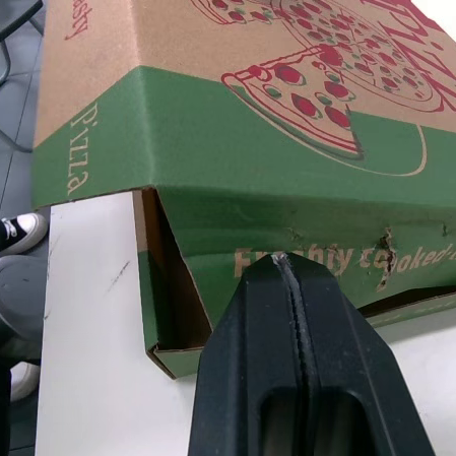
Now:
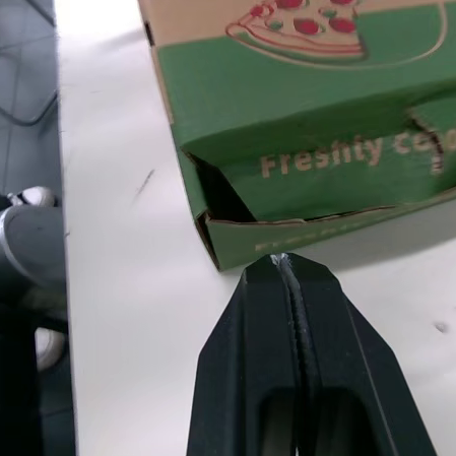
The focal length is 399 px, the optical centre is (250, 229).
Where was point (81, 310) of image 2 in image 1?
[55, 387]
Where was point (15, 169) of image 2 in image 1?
[12, 194]
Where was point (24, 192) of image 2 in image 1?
[19, 218]
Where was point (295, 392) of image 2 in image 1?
on the gripper
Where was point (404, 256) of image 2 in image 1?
hidden
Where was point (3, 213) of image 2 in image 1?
out of view
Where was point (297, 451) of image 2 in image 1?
on the gripper
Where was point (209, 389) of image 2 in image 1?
on the gripper
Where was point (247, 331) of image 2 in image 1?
on the gripper
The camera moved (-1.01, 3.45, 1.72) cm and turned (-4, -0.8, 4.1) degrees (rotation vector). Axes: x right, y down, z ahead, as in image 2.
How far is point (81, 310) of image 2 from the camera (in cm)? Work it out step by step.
Match in image 1: (55, 387)
Lens distortion: small
Corrected for the turn = (55, 387) rotated by (4, 0.8, -4.1) degrees = (77, 367)
Shift in y = 367 - 310 = 57 px
Pixels from centre = 367 - 229 = 138 px
Depth = (focal length × move down - pixels from centre × move ahead) / shift = (399 × 3.45 - 138 × 1.72) / 57 = (1376.55 - 237.36) / 57 = 1139.19 / 57 = 20.0 cm
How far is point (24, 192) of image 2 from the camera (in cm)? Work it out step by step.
Match in image 1: (19, 218)
Lens distortion: small
Corrected for the turn = (19, 218) rotated by (4, 0.8, -4.1) degrees = (25, 207)
Shift in y = 207 - 192 = 15 px
Pixels from centre = 207 - 229 = -22 px
Depth = (focal length × move down - pixels from centre × move ahead) / shift = (399 × 3.45 - (-22) × 1.72) / 15 = (1376.55 - (-37.84)) / 15 = 1414.39 / 15 = 94.3 cm
